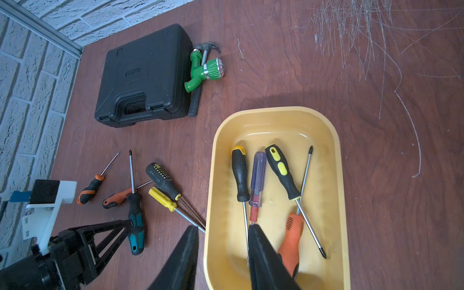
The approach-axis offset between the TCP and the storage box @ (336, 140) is 113 mm.
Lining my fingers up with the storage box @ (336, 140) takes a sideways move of 133 mm right.
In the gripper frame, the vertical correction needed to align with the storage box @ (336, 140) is 3 mm up.
